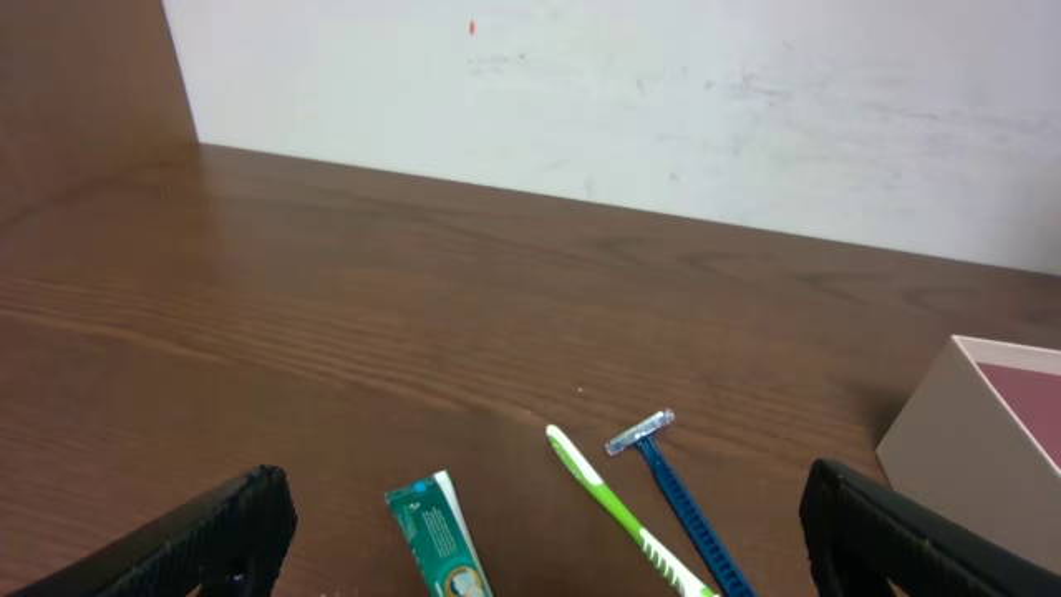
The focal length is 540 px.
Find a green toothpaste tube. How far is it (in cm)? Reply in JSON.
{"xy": [425, 506], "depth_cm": 26.3}
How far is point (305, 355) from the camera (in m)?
0.36
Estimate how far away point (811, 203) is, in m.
0.57
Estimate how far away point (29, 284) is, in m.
0.41
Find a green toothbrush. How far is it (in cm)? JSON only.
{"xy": [672, 569], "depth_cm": 24.6}
